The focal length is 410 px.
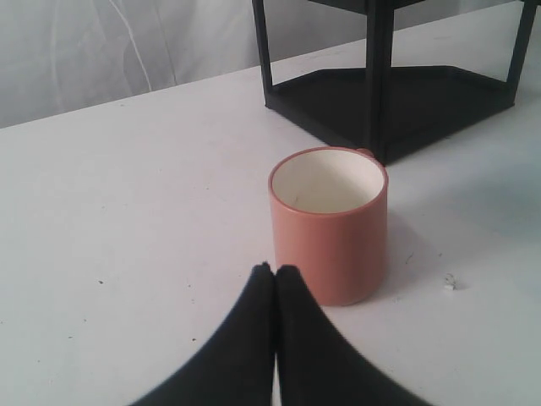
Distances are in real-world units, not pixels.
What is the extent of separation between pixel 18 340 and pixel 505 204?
15.91 inches

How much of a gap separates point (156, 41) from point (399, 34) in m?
0.46

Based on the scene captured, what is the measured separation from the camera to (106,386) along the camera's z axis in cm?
26.1

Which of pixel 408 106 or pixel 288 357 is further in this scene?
pixel 408 106

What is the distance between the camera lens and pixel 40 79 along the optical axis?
725 mm

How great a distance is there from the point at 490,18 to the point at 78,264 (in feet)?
2.84

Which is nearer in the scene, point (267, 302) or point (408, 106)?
point (267, 302)

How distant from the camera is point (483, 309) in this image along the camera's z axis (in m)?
0.28

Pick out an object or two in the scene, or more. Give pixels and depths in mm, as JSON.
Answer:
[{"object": "mug", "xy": [330, 223], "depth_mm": 250}]

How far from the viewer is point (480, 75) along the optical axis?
1.754ft

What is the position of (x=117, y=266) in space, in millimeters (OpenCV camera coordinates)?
(-128, 69, 352)

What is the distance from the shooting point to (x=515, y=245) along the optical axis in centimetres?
32.9

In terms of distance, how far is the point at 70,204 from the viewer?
44.1 cm

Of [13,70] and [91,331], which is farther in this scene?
[13,70]

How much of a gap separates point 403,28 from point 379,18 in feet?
2.04

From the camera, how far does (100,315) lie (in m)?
0.31

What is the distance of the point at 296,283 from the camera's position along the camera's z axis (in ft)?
0.34

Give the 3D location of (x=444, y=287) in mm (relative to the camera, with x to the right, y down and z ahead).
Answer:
(125, 74, 301)
